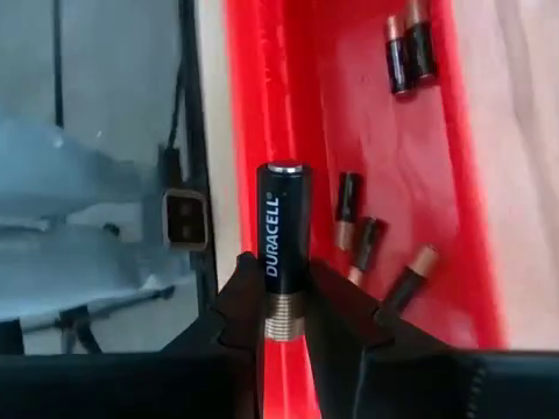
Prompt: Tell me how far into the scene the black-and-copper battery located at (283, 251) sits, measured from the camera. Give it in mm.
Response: 91 mm

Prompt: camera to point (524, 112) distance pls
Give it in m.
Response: 0.219 m

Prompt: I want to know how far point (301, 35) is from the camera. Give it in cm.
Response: 25.9 cm

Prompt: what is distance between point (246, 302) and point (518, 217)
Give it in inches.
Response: 7.8 in

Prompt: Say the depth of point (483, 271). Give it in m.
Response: 0.219 m

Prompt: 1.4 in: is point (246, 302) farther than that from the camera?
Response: Yes

